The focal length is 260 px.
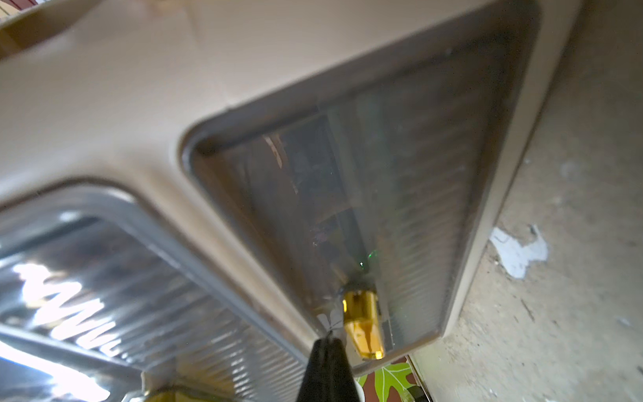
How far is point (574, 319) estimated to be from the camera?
0.084 m

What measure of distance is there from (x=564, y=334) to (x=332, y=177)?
0.100m

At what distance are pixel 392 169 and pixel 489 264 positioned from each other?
8.9cm

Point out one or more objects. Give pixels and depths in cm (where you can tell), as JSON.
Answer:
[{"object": "bottom drawer", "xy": [419, 212]}, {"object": "gold handle", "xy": [362, 323], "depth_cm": 9.7}]

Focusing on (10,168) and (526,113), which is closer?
(10,168)

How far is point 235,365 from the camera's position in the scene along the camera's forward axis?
103 millimetres

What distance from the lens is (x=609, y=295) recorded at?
0.070 metres

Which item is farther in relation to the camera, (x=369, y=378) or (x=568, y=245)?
(x=369, y=378)

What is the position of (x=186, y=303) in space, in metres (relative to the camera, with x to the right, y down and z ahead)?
(-0.036, 0.025, 0.070)

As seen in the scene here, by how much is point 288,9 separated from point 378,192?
42 millimetres

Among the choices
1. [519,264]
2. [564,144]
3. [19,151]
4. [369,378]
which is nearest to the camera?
[19,151]

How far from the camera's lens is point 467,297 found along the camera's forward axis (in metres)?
0.155

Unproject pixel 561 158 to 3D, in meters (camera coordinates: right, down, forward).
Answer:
(0.064, -0.010, 0.069)

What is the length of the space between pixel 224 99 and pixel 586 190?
0.087 m

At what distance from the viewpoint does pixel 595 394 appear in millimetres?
87

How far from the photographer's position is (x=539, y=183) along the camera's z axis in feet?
0.257

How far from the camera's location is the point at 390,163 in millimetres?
63

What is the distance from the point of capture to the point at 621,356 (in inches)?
2.87
